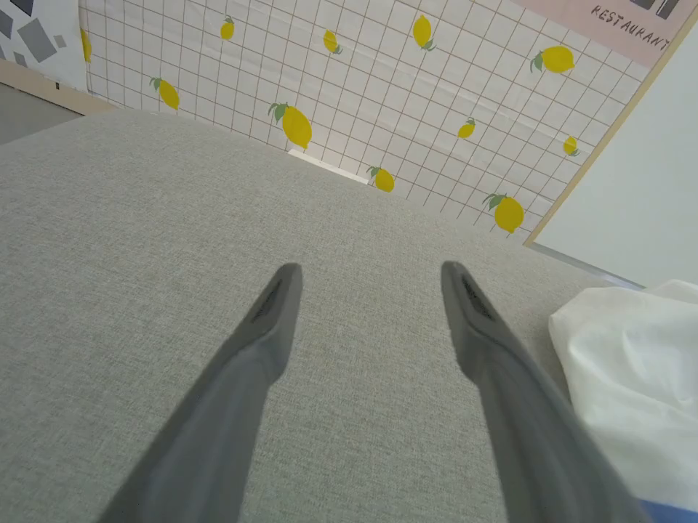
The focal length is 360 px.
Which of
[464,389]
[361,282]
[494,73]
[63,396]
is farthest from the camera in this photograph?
[494,73]

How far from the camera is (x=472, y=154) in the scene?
0.855m

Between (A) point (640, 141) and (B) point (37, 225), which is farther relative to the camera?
(A) point (640, 141)

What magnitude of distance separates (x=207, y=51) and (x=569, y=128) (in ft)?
2.824

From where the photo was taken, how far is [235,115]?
0.912 m

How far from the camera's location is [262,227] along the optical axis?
293mm

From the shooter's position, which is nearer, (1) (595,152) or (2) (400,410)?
(2) (400,410)

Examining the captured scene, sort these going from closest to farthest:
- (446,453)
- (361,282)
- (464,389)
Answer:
1. (446,453)
2. (464,389)
3. (361,282)

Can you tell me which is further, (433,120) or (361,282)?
(433,120)

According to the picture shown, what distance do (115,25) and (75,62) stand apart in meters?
0.176

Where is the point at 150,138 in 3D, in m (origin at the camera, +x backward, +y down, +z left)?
(-0.363, -0.127, 0.203)

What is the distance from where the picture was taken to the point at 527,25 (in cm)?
68.4

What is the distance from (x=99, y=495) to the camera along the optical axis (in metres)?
0.140

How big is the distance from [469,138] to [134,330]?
32.51 inches

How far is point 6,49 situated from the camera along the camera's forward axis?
0.914m

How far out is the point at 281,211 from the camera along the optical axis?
31.9 centimetres

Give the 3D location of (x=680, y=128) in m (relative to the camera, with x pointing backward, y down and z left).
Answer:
(-0.861, -0.345, -0.857)

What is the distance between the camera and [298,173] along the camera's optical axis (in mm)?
398

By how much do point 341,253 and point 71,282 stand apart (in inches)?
7.09

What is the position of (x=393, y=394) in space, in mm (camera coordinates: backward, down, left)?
(-212, 78, -26)

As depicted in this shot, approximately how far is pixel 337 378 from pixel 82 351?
0.431 feet

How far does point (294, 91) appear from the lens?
84.8 cm

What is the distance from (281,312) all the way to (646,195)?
1.259 metres
